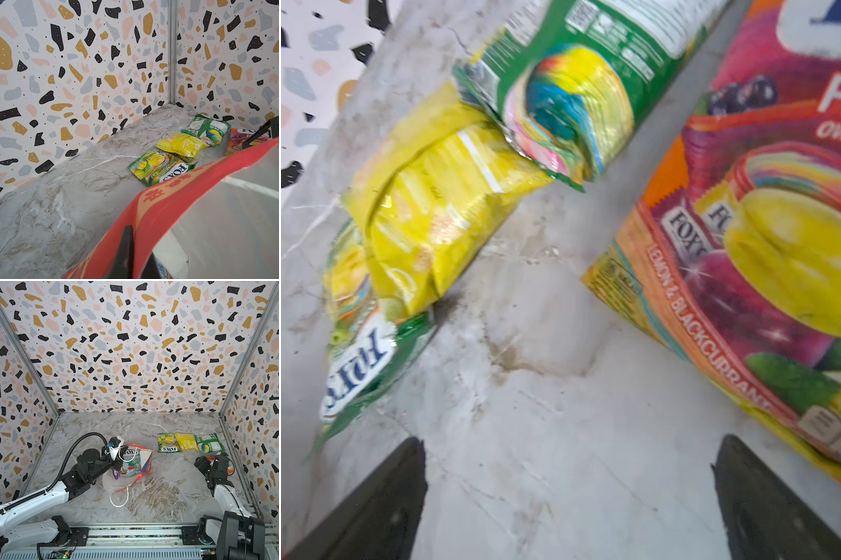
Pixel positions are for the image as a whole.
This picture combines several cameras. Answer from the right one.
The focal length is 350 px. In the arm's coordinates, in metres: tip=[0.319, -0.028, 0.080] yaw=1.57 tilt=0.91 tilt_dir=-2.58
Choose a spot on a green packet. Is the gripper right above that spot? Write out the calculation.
Green packet: at (359, 361)
Spot straight below the gripper: (663, 423)
Error right in the picture ≈ -0.194 m
Error up in the picture ≈ 0.022 m
Picture right, in the arm's axes = (cos(yaw), sin(yaw)) = (cos(1.57), sin(1.57)) = (0.001, 1.000)
Picture up, in the arm's axes = (-sin(yaw), cos(yaw)) = (-1.000, 0.001)
Move = error right × picture right + error up × picture up = -0.194 × (0.001, 1.000) + 0.022 × (-1.000, 0.001) = (-0.022, -0.194) m
New position = tip + move = (0.319, -0.028) + (-0.022, -0.194) = (0.297, -0.222) m
Length of the move = √((-0.022)² + (-0.194)²) = 0.195 m
Lined up (within 0.02 m)? 0.195 ≥ 0.02, so no
